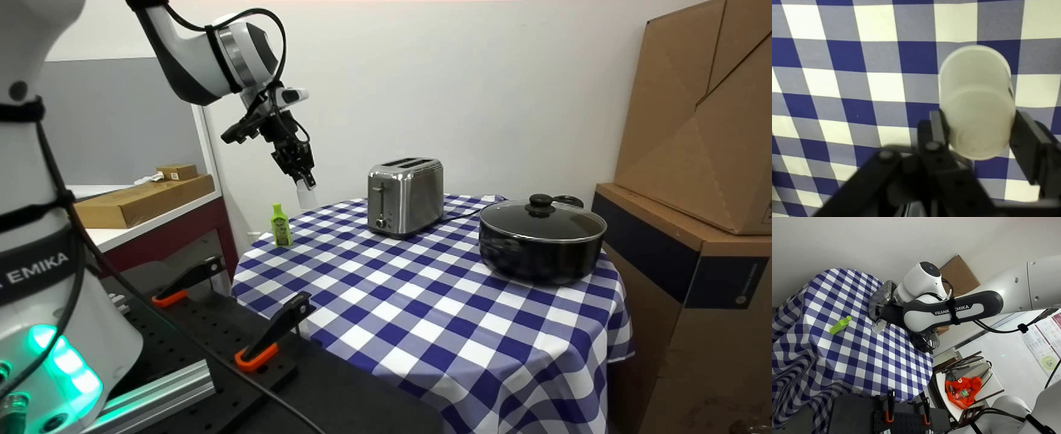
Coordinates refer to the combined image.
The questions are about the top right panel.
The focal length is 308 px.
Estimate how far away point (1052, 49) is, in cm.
31.8
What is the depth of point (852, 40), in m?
0.36
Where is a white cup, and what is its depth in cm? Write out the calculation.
Location: (977, 100)
Edges: (939, 108), (1014, 97)
Size in pixels = √((1014 − 939)² + (108 − 97)²) = 76 px
Real size ≈ 3.8 cm
Distance from the camera = focal length × real size / size in pixels = 308 × 3.8 / 76 = 15.4 cm
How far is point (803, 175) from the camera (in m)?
0.52
